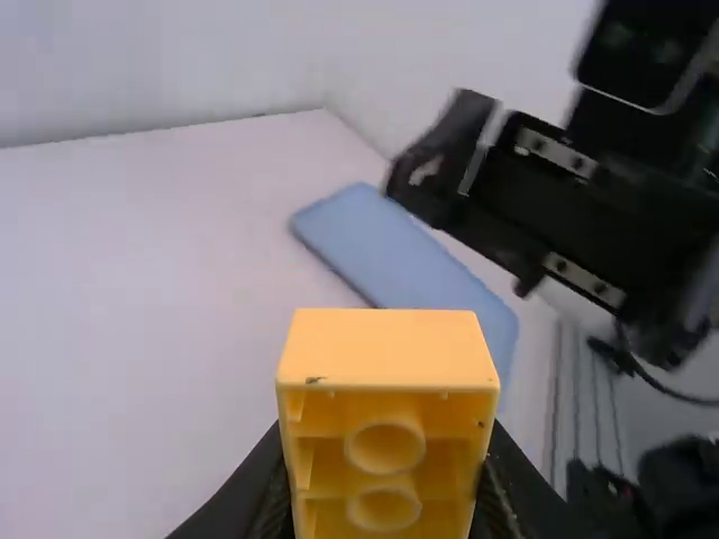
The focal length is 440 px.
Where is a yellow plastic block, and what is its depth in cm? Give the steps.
Pixel: (388, 393)
Edges: (280, 423), (492, 423)
Span in pixels = 492 − 280 = 212 px
True span ≈ 3.3 cm
Distance from the camera = focal length × true span ÷ span in pixels = 440 × 3.3 ÷ 212 = 6.8 cm
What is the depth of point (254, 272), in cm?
49.2
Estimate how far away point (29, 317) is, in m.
0.324
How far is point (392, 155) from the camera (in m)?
0.965
